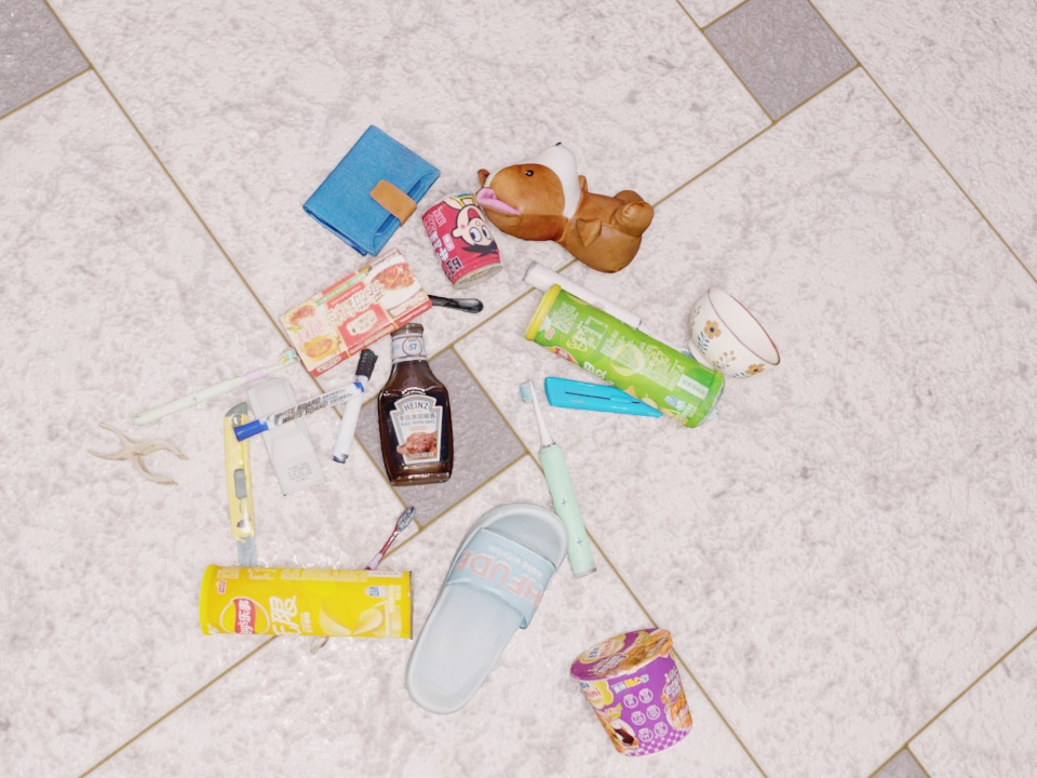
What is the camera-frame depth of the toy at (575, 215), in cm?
110.8
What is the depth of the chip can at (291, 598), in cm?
100.5
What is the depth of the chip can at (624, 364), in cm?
109.5
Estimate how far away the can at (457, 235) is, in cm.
111.3
